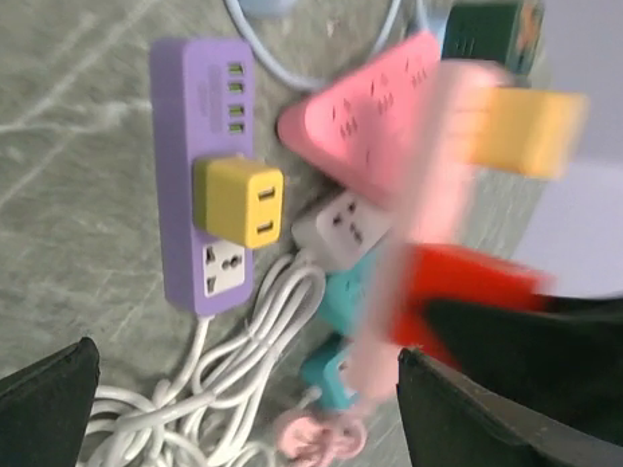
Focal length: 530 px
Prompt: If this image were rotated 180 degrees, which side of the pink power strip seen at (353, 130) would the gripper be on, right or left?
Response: right

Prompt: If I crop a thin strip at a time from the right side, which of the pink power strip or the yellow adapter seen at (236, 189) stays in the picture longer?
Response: the yellow adapter

